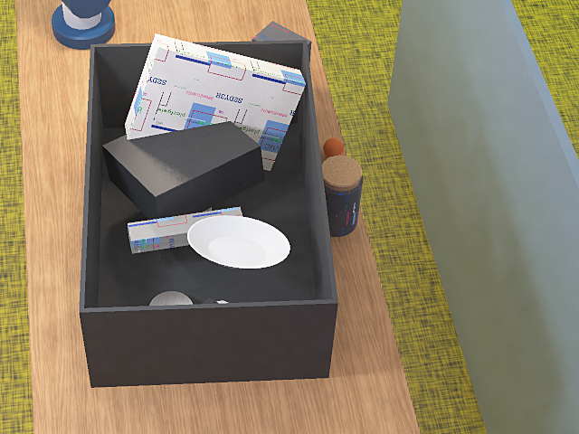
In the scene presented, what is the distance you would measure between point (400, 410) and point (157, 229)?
51.1 centimetres

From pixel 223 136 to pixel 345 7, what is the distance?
1544 millimetres

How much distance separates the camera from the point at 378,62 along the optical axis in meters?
3.49

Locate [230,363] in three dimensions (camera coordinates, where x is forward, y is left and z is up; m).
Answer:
(2.025, 0.098, -0.243)

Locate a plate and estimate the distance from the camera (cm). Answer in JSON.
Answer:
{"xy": [238, 241], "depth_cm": 207.4}

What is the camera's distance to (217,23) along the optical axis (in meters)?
2.63

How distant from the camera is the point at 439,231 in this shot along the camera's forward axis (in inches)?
117.27

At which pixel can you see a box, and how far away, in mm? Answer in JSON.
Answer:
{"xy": [185, 168], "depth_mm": 2132}

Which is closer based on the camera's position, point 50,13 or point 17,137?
point 50,13

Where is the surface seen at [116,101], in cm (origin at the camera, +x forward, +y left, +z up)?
(236.7, 33.4, 22.2)

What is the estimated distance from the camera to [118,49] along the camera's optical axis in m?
2.26

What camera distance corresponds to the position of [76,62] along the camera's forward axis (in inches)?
99.98

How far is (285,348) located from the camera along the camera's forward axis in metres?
2.00

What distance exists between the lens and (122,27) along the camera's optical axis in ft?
8.57

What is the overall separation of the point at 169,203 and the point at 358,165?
34.8 cm

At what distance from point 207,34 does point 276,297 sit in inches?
27.48

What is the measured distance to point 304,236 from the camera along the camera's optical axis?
7.449 feet

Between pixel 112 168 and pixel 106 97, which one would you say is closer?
pixel 112 168

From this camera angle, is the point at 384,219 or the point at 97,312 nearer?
the point at 97,312
